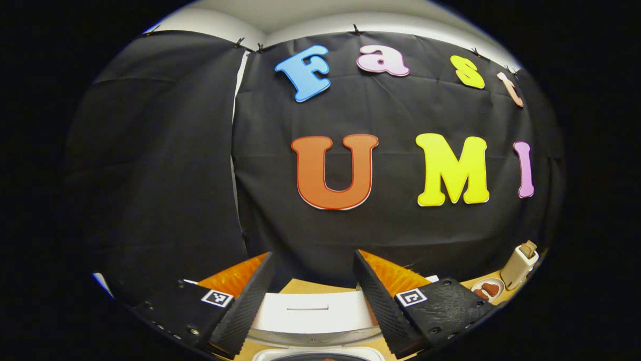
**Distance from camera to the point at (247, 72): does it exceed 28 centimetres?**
yes

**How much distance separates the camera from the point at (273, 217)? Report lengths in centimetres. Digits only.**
63.9

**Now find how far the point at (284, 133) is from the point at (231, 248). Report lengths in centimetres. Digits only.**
62.5

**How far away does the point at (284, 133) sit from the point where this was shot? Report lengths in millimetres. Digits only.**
675

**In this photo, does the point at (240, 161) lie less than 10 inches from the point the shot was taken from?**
no

